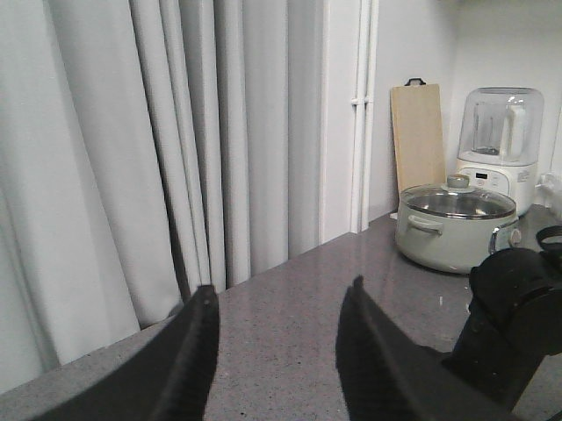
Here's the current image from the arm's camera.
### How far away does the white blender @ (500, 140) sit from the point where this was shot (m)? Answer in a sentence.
The scene depth at the white blender @ (500, 140) is 1.225 meters.

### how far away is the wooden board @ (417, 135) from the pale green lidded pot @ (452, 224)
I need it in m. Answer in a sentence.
In the real scene, the pale green lidded pot @ (452, 224) and the wooden board @ (417, 135) are separated by 0.452 meters, point to point.

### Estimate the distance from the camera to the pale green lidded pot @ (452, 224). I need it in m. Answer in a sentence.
The pale green lidded pot @ (452, 224) is at a depth of 0.881 meters.

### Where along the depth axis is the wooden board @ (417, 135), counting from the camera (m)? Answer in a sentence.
Along the camera's viewing axis, the wooden board @ (417, 135) is 1.265 meters out.

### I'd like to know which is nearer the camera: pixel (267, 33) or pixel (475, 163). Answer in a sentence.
Between pixel (267, 33) and pixel (475, 163), the lens is nearest to pixel (267, 33).

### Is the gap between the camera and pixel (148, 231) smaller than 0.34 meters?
No.

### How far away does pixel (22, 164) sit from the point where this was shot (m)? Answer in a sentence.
The range from the camera to pixel (22, 164) is 0.565 meters.

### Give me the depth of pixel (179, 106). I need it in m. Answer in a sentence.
The depth of pixel (179, 106) is 0.717 meters.

